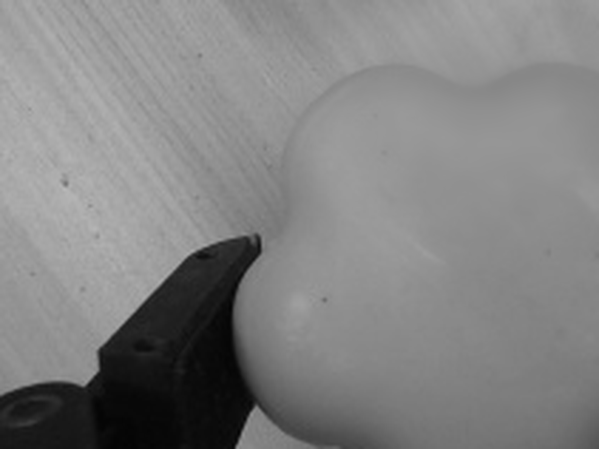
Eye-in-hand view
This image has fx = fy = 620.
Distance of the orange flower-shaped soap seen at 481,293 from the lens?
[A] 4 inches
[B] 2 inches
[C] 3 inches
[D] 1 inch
C
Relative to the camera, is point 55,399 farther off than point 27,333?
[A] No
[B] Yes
A
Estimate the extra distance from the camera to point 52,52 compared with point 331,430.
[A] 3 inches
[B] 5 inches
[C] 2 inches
A
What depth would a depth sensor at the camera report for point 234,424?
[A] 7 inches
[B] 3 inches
B
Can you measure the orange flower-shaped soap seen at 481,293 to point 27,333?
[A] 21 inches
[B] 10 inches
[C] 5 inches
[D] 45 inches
C
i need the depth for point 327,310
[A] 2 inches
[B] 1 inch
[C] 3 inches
C
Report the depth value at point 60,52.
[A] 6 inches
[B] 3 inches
A
